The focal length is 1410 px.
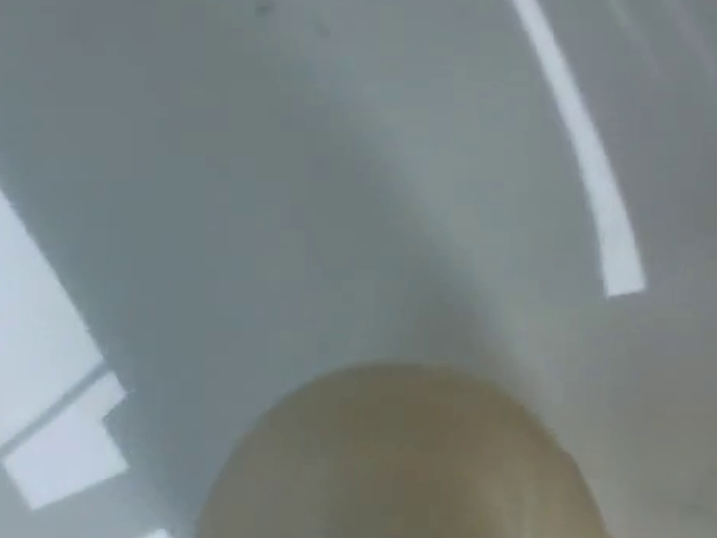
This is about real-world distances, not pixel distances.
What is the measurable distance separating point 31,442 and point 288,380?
42mm

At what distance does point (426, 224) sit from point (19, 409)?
0.07 metres

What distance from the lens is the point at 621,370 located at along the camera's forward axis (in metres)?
0.16

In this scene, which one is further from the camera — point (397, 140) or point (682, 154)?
point (397, 140)

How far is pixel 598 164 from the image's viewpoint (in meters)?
0.16

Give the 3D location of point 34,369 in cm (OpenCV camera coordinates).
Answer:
(-4.5, 1.4, 19.6)

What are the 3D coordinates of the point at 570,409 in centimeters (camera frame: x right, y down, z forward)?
(2.5, 1.7, 16.7)

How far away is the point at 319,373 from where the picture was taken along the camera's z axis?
177 mm

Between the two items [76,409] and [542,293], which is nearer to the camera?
[542,293]

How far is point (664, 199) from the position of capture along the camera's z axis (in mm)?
157

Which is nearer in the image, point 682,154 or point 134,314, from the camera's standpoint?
point 682,154

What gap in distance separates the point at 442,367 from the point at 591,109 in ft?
0.12

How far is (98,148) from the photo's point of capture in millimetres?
188

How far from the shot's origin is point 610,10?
0.15 meters

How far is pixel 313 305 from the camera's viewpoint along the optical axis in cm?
17.9

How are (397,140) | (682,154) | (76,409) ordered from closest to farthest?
(682,154)
(397,140)
(76,409)

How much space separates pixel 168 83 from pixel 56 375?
44 millimetres

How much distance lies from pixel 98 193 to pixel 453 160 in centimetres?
5.0

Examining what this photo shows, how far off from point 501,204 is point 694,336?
0.03m

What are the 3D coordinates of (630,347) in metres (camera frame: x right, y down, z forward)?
(0.032, 0.009, 0.164)

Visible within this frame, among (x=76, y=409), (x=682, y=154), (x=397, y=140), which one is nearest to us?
(x=682, y=154)

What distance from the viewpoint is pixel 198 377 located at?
186 mm

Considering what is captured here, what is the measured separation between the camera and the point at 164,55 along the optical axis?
0.18 metres
